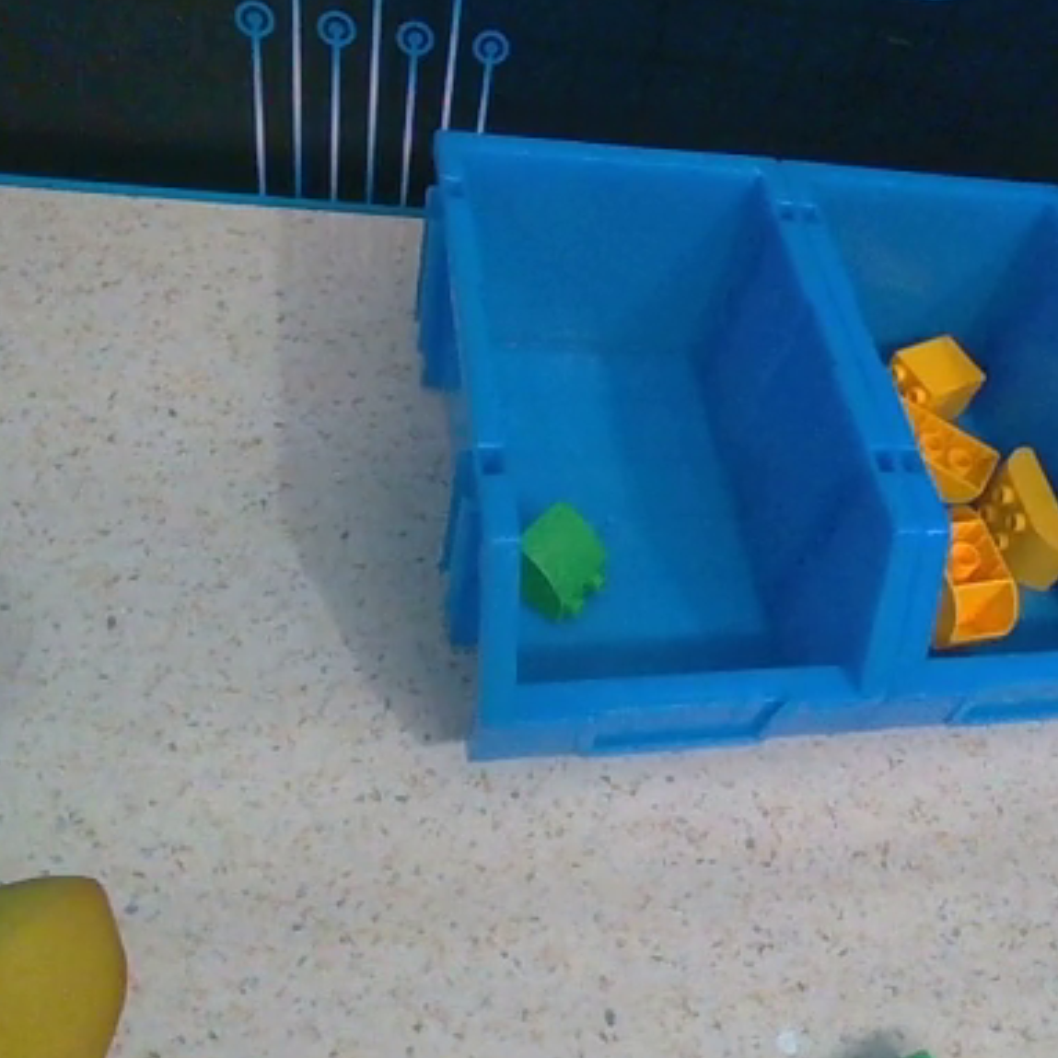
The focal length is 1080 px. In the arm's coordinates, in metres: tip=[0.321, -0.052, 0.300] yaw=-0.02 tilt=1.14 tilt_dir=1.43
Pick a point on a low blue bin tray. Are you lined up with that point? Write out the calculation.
Low blue bin tray: pixel (683, 708)
Going straight down, the gripper lands: below the picture
Gap right in the picture ≈ 0.074 m
Gap up in the picture ≈ 0.156 m
Picture right, in the arm's axes = (cos(yaw), sin(yaw)) = (cos(-0.02), sin(-0.02)) = (1.000, -0.020)
Picture up, in the arm's axes = (-sin(yaw), cos(yaw)) = (0.020, 1.000)
Move = gap right × picture right + gap up × picture up = 0.074 × (1.000, -0.020) + 0.156 × (0.020, 1.000) = (0.077, 0.155) m
New position = tip + move = (0.321, -0.052) + (0.077, 0.155) = (0.398, 0.103) m
Length of the move = √(0.077² + 0.155²) = 0.173 m
Lined up (within 0.02 m)? 0.173 ≥ 0.02, so no
